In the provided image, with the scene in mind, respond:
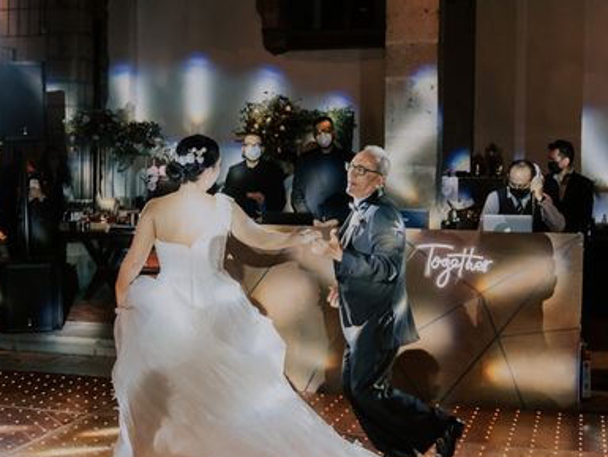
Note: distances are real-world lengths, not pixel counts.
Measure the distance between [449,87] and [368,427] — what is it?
928 cm

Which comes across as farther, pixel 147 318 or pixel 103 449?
pixel 103 449

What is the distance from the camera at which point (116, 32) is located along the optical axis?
15.8 metres

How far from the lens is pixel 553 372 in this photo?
767 centimetres

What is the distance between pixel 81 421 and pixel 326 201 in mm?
3838

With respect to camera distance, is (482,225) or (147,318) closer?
(147,318)

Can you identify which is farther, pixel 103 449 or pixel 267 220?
pixel 267 220

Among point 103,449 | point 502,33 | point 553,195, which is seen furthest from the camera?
point 502,33

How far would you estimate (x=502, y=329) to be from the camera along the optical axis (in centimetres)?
773

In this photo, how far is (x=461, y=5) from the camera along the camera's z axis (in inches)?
562

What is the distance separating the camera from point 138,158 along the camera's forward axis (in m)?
15.3

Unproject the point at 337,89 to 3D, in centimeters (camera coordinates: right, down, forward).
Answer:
(47, -199, 1484)

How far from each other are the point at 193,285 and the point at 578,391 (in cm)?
362

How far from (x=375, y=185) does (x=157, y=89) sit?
1059 centimetres

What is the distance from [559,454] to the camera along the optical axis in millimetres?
6499

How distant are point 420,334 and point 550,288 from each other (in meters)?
1.01

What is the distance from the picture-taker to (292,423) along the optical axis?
533 cm

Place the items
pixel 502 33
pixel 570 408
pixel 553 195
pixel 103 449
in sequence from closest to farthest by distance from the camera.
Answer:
pixel 103 449, pixel 570 408, pixel 553 195, pixel 502 33

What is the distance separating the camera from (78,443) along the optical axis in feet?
21.4

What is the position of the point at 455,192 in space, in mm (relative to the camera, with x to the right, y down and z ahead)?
(1551, -372, 10662)

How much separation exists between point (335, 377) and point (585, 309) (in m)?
3.73

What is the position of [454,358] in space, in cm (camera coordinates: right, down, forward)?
(113, 97, 783)

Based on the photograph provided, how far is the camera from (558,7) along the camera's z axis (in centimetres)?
1421
